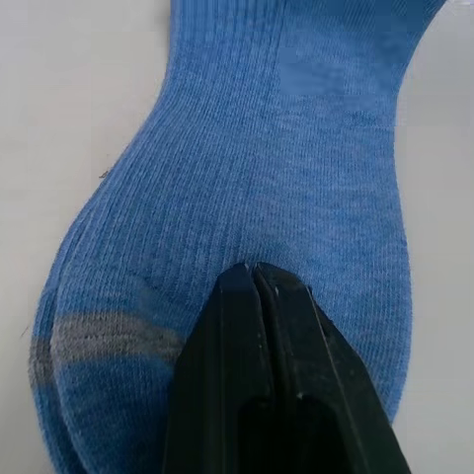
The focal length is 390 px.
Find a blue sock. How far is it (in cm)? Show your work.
Pixel: (260, 158)
Edge pixels: (78, 219), (406, 251)
Apparent size = sqrt((406 - 78)**2 + (251 - 219)**2) = 330 px
Actual size ~ 8.5 cm
Distance from the camera = focal length * actual size / apparent size = 390 * 8.5 / 330 = 10.0 cm
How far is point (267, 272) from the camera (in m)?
0.083
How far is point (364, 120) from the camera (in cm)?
12.0
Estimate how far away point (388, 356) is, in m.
0.091
